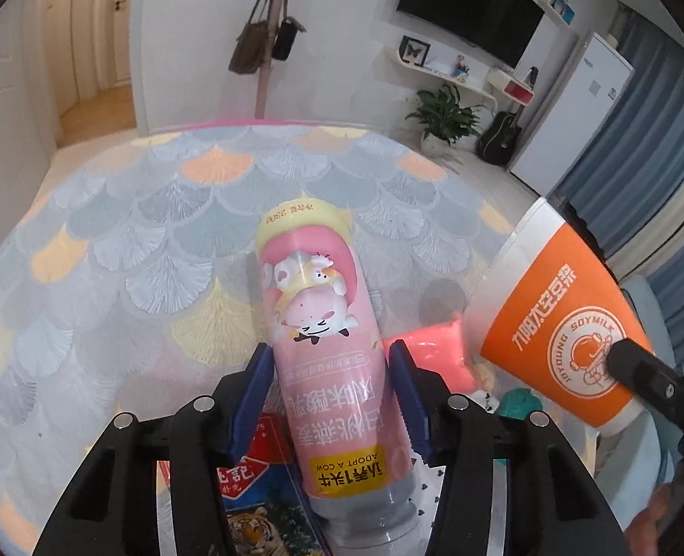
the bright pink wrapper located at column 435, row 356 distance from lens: 14.0 cm
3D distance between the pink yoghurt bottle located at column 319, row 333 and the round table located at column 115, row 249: 15.0 cm
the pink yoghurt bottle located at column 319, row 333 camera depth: 10.7 cm
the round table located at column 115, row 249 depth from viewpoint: 14.4 cm
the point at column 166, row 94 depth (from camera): 106.0 cm
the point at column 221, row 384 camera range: 8.6 cm
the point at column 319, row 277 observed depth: 11.6 cm
